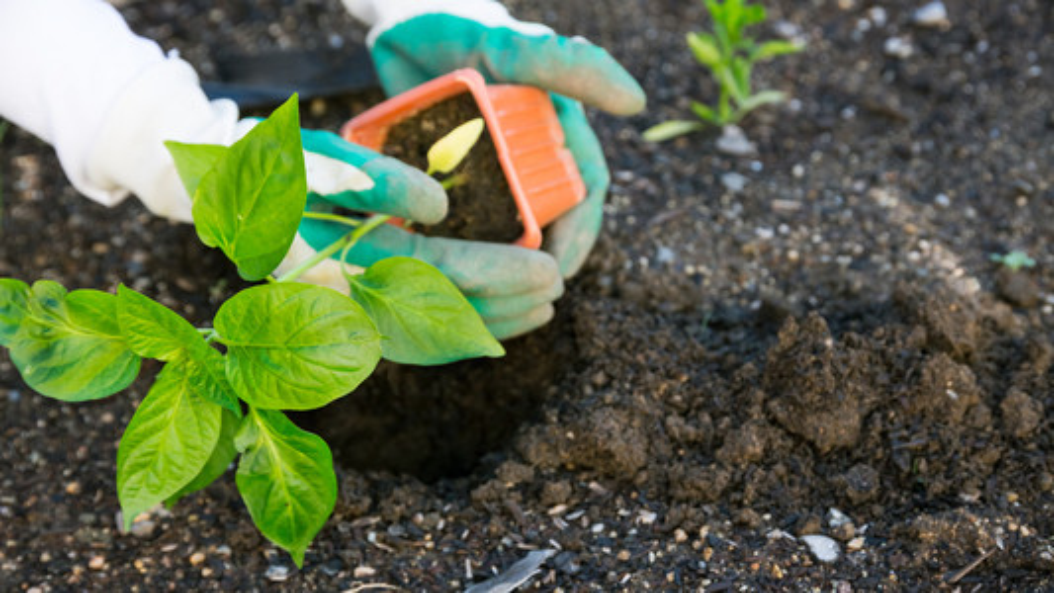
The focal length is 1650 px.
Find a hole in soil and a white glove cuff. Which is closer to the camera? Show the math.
Hole in soil: at (445, 408), depth ~ 98.7 cm
White glove cuff: at (147, 135), depth ~ 89.5 cm
Depths: 89.5 < 98.7
Answer: white glove cuff
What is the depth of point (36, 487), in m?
0.893
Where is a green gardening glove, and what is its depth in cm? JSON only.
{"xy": [426, 202], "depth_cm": 84.6}
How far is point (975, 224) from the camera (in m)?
1.003
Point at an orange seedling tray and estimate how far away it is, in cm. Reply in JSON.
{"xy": [509, 135], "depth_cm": 89.9}
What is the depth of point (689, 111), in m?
1.103
